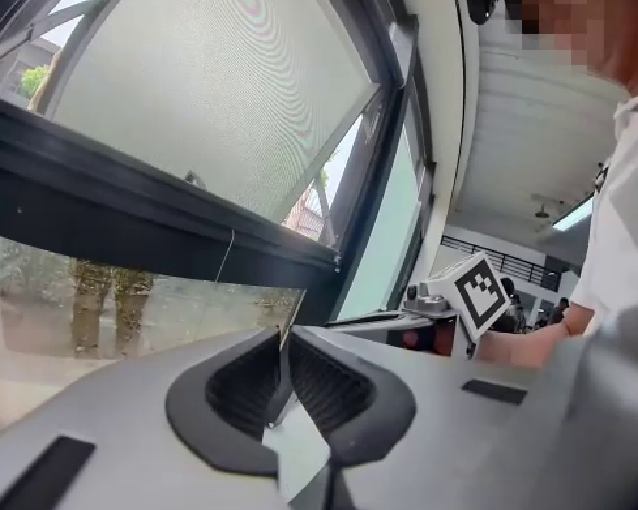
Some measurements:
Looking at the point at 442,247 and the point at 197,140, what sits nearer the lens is the point at 197,140.
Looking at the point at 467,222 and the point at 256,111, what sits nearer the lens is the point at 256,111.
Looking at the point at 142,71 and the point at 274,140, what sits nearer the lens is the point at 142,71.
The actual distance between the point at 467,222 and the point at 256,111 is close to 4568mm.
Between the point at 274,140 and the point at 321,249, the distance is 392mm.
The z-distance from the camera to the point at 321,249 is 531mm.
